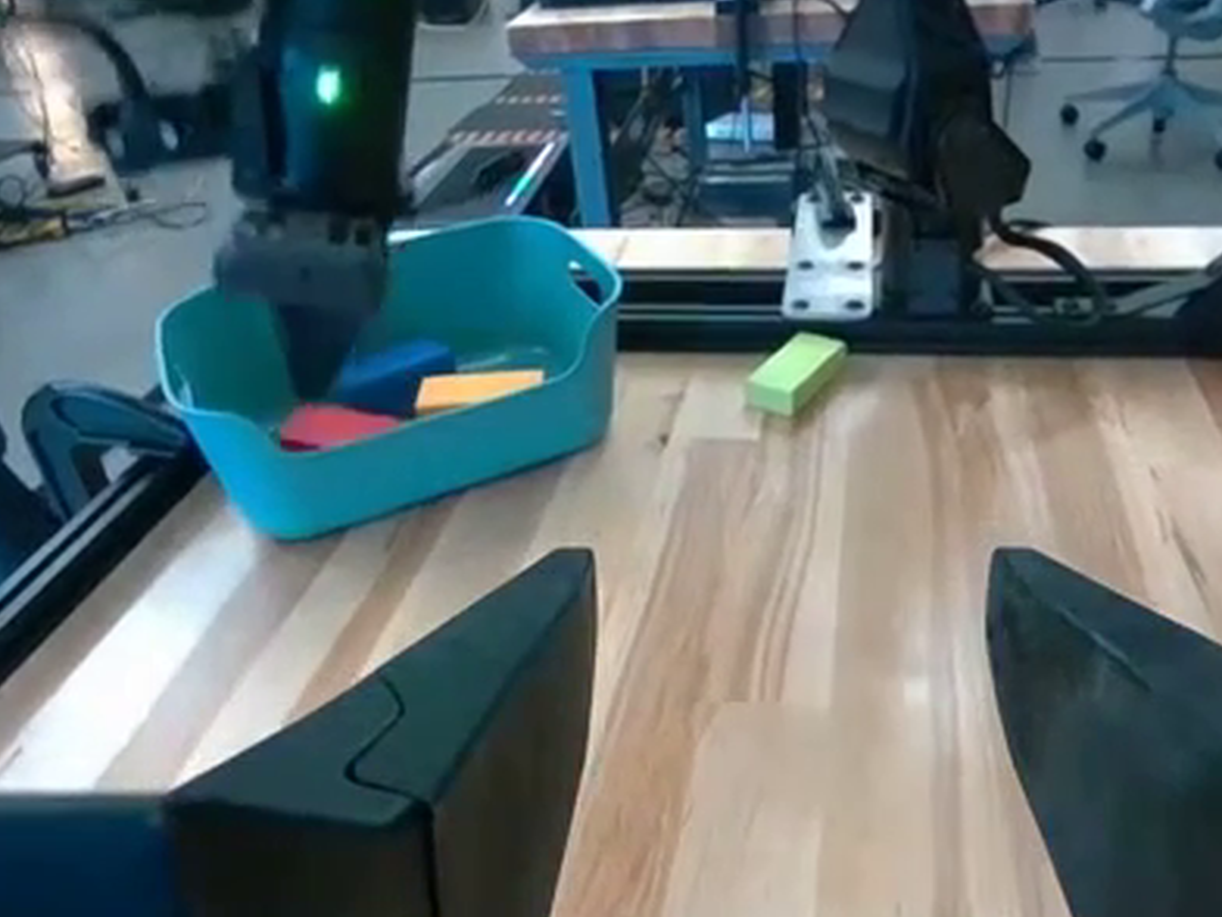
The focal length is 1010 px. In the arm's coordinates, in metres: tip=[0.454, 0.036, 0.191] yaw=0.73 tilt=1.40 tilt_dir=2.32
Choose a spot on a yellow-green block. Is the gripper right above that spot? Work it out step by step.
Yellow-green block: at (805, 366)
Going straight down, the gripper lands: below the picture
Offset right in the picture ≈ 0.023 m
Offset up in the picture ≈ 0.390 m
Picture right, in the arm's axes = (cos(yaw), sin(yaw)) = (cos(0.73), sin(0.73)) = (0.745, 0.667)
Picture up, in the arm's axes = (-sin(yaw), cos(yaw)) = (-0.667, 0.745)
Move = offset right × picture right + offset up × picture up = 0.023 × (0.745, 0.667) + 0.390 × (-0.667, 0.745) = (-0.243, 0.306) m
Goal = tip + move = (0.454, 0.036) + (-0.243, 0.306) = (0.211, 0.342) m
Length of the move = √((-0.243)² + 0.306²) = 0.391 m
Lined up (within 0.02 m)? 0.391 ≥ 0.02, so no
